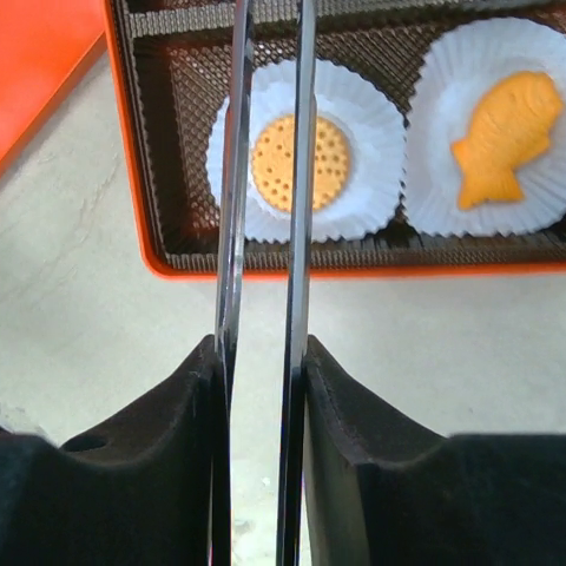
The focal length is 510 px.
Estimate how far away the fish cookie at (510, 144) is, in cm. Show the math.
Physical size ~ 3.2 cm
Edges: (469, 123), (536, 157)
Apparent size = sqrt((536 - 469)**2 + (157 - 123)**2) = 75 px
Distance from the camera = focal length * physical size / apparent size = 510 * 3.2 / 75 = 21.8 cm
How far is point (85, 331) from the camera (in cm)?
32.0
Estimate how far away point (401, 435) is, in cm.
7.6
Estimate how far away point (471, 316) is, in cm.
27.7
